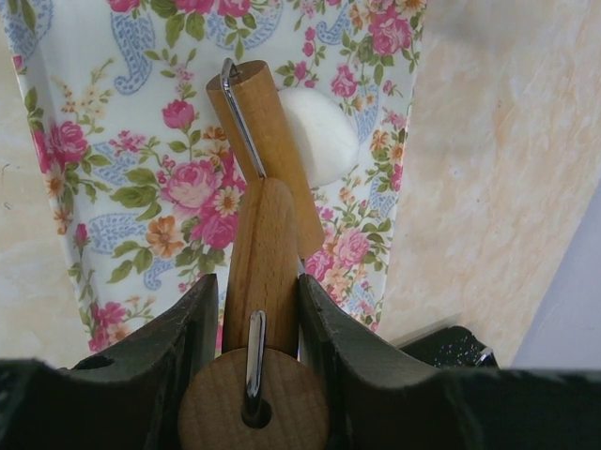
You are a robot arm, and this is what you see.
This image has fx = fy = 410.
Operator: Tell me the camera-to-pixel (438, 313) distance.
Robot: around 0.429 metres
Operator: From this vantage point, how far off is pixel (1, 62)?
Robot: around 0.151 metres
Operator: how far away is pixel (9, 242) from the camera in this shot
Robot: around 0.177 metres
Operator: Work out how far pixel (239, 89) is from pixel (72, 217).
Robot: around 0.098 metres
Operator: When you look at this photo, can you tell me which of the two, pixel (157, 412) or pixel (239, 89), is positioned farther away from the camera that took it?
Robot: pixel (239, 89)
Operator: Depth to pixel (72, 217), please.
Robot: around 0.181 metres
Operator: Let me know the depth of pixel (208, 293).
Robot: around 0.126 metres
